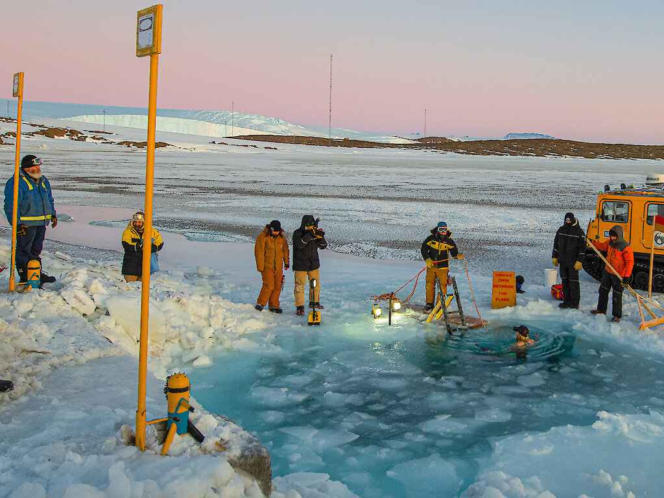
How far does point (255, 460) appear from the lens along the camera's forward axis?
4115 millimetres

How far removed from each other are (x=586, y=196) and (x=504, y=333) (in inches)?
799

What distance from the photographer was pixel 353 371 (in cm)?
696

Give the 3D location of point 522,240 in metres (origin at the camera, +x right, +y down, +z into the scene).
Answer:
(4.76, -0.22, 15.73)

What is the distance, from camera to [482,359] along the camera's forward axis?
288 inches

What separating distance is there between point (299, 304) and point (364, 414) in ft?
10.6

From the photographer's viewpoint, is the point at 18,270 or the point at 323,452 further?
the point at 18,270

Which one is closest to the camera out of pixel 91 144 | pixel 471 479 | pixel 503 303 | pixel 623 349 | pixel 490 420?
pixel 471 479

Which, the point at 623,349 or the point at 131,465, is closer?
the point at 131,465

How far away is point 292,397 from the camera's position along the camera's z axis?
633 cm

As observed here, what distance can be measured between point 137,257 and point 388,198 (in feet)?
57.1

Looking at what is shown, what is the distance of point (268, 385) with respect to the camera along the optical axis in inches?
263

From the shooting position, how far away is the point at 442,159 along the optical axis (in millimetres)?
61928

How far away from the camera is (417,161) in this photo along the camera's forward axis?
5715cm

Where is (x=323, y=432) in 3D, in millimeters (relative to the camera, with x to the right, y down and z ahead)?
(-59, 1570, 5578)

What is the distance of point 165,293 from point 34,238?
185 centimetres

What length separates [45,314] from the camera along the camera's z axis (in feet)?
23.7

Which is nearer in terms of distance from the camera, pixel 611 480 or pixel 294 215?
pixel 611 480

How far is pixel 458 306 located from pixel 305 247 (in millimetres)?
2201

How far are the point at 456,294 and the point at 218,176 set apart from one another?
29691mm

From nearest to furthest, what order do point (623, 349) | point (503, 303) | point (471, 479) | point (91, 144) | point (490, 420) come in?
point (471, 479), point (490, 420), point (623, 349), point (503, 303), point (91, 144)

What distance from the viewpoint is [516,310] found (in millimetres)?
9199

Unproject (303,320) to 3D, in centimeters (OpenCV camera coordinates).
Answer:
(-37, 97, 892)
